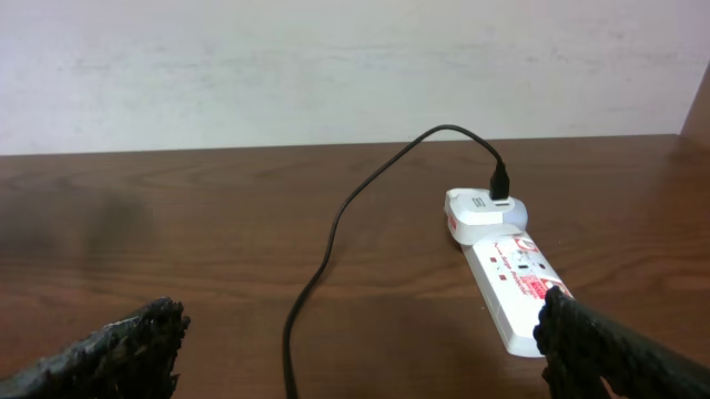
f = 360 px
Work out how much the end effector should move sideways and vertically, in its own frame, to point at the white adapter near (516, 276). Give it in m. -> 0.137 metres to the right / 0.115 metres down.
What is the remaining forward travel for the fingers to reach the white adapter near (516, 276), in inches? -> 7.0 inches.
